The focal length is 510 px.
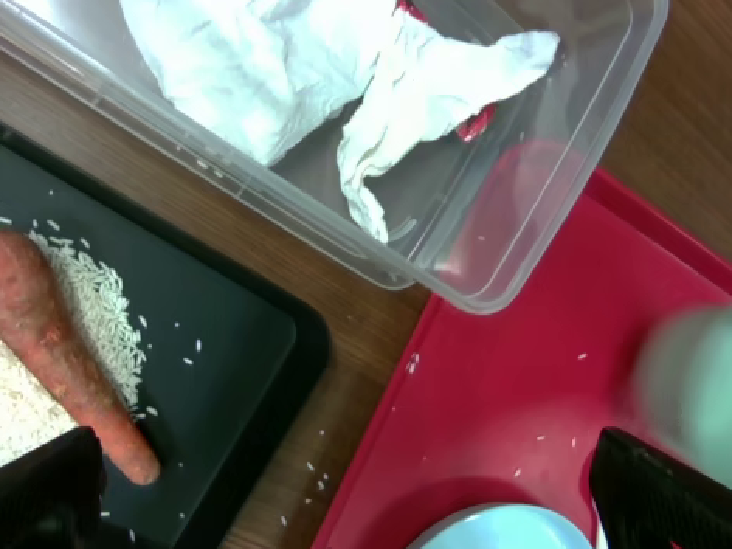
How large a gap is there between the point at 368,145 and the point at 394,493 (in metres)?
0.22

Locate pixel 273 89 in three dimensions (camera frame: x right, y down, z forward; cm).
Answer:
(-4.4, -8.9, 23.9)

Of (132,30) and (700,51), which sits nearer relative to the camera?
(132,30)

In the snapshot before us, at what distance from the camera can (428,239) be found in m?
0.31

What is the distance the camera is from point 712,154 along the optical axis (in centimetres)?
39.9

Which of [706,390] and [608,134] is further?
[706,390]

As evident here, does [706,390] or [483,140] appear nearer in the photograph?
[483,140]

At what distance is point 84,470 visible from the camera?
8.7cm

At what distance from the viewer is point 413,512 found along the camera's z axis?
328 millimetres

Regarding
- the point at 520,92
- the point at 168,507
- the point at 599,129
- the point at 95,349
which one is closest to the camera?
the point at 599,129

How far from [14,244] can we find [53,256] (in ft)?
0.11

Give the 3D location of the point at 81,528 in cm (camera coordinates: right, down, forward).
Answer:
(-5.0, 4.5, 8.6)

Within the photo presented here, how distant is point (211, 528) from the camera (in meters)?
0.28

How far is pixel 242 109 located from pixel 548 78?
0.576 ft

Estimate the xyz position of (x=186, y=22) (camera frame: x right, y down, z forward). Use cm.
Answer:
(-9.0, -12.6, 24.8)

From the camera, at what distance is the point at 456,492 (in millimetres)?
337

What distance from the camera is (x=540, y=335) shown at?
1.152ft

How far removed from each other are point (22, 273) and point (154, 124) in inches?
3.71

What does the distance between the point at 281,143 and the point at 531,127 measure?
0.15m

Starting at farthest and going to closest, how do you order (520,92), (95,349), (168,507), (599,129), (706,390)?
(706,390)
(520,92)
(168,507)
(95,349)
(599,129)

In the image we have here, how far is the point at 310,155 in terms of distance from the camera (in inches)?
11.15

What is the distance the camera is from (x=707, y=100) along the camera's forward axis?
393 mm

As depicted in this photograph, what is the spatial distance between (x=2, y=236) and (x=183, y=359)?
106mm
